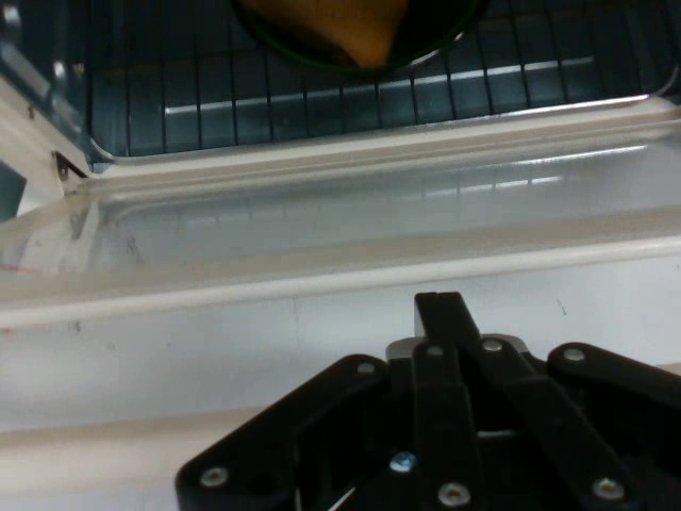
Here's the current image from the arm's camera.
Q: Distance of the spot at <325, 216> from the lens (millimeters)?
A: 457 mm
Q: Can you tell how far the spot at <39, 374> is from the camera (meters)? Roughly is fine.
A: 0.44 m
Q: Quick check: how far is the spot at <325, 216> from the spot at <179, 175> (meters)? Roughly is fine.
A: 0.10 m
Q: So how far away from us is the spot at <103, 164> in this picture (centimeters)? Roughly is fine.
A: 44 cm
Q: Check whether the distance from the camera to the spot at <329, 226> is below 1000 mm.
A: yes
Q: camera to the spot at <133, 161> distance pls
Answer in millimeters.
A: 438 mm
